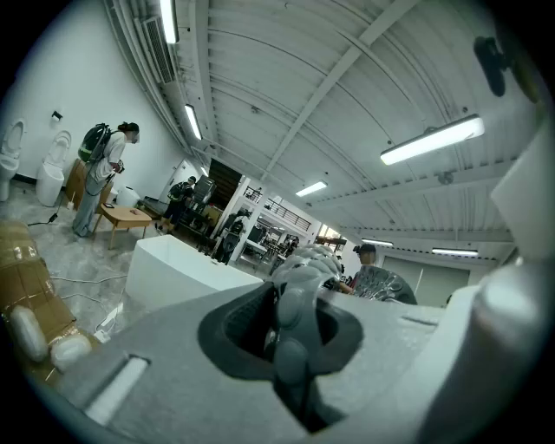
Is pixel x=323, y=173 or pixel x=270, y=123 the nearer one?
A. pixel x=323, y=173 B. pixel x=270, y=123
B
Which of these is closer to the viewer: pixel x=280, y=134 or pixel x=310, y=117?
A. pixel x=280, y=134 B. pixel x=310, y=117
B
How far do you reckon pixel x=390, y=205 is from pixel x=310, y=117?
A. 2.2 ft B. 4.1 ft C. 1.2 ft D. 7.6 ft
D
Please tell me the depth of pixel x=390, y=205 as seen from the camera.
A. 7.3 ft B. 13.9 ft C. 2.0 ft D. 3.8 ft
A
